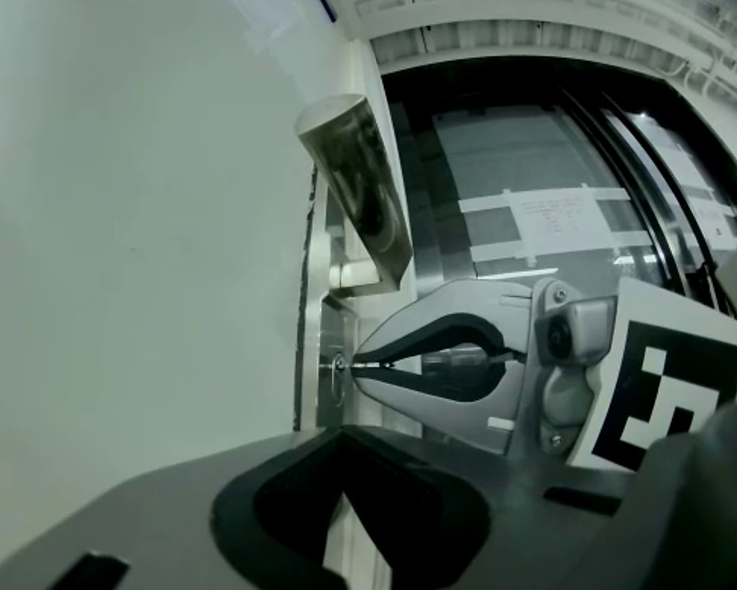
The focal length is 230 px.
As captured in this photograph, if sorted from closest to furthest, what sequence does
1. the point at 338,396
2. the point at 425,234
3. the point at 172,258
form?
the point at 172,258, the point at 338,396, the point at 425,234

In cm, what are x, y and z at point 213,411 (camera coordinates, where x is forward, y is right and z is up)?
(7.1, -6.1, -4.6)

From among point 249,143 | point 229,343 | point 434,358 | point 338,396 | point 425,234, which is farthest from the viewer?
point 425,234

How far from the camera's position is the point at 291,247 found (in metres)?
0.144

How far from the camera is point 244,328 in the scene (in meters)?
0.097

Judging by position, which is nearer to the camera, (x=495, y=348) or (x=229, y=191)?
(x=229, y=191)

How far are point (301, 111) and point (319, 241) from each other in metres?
0.131

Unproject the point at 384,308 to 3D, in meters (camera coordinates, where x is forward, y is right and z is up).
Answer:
(0.234, 0.016, -0.014)

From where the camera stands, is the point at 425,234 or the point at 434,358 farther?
the point at 425,234

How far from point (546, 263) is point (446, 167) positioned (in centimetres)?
47.0

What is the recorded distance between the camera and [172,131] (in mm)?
63

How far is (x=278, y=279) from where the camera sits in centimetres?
12.6

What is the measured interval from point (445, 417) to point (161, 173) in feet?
0.572

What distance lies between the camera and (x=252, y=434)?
0.288 ft

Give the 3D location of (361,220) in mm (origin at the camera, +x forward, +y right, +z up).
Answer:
(103, -3, 34)

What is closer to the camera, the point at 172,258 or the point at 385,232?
the point at 172,258

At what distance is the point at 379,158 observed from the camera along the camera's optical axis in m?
0.081

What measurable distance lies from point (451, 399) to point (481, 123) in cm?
113.1

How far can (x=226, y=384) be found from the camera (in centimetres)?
8.1

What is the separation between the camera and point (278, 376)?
0.114 m

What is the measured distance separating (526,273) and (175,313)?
724 millimetres

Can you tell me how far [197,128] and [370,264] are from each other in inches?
5.02

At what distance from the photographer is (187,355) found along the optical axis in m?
0.066
